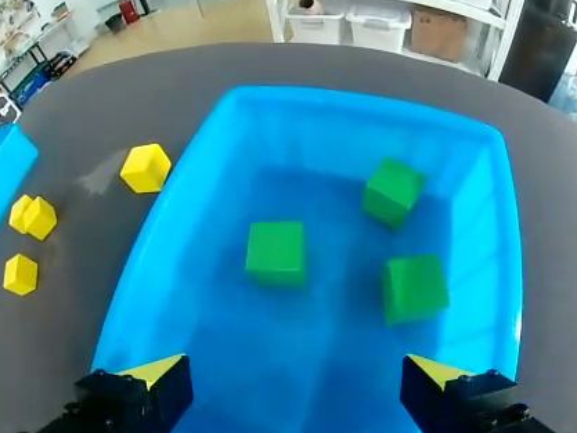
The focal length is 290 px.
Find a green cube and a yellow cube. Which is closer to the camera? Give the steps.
Green cube: pixel (274, 259), depth: about 15.1 cm
Yellow cube: pixel (145, 169), depth: about 20.2 cm
Depths: 15.1 < 20.2
Answer: green cube
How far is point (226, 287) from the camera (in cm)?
18.0
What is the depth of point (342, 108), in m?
0.15
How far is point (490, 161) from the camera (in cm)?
13.0
